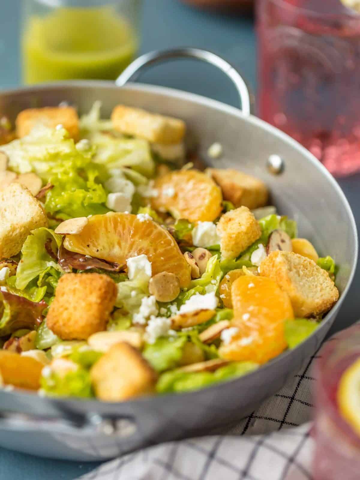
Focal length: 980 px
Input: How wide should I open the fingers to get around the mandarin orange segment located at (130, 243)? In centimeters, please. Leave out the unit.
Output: 1.8
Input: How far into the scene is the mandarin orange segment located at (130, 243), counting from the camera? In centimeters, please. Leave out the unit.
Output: 35.0
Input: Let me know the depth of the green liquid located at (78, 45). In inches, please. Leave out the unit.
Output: 19.8
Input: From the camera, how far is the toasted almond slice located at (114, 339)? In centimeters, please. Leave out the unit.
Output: 31.1
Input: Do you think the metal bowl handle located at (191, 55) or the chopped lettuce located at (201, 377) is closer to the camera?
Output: chopped lettuce
